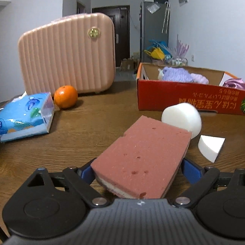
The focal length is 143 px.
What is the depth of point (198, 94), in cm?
28.3
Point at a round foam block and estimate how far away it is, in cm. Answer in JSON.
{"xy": [182, 119], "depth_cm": 19.0}
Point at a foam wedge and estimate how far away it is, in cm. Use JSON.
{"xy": [211, 147], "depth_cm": 18.3}
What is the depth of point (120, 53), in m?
4.162
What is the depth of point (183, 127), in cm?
19.2
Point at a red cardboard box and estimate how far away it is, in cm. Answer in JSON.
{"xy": [180, 98], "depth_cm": 29.1}
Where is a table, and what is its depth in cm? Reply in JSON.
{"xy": [85, 130], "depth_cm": 24.9}
